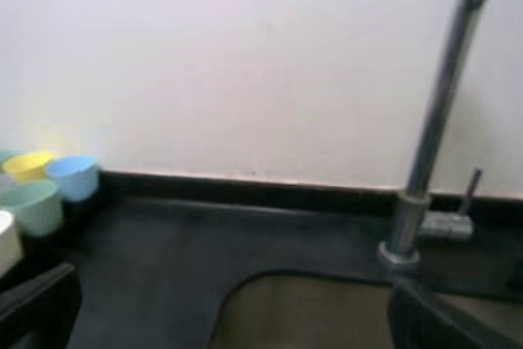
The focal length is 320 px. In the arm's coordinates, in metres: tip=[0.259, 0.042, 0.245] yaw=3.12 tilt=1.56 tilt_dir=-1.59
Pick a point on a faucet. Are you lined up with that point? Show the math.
Faucet: pixel (429, 145)
Where the gripper would land if lowered straight down: below the image
Gap right in the image: about 0.211 m
Gap up in the image: about 0.267 m
Image right, in the arm's axes = (cos(yaw), sin(yaw)) = (cos(3.12), sin(3.12)) = (-1.000, 0.022)
Image up, in the arm's axes = (-sin(yaw), cos(yaw)) = (-0.022, -1.000)
Move = gap right * image right + gap up * image up = 0.211 * (-1.000, 0.022) + 0.267 * (-0.022, -1.000) = (-0.217, -0.262) m
Goal = tip + move = (0.259, 0.042) + (-0.217, -0.262) = (0.042, -0.220) m
Length of the move = sqrt((-0.217)^2 + (-0.262)^2) = 0.340 m
Lined up (within 0.02 m)? 0.340 >= 0.02, so no
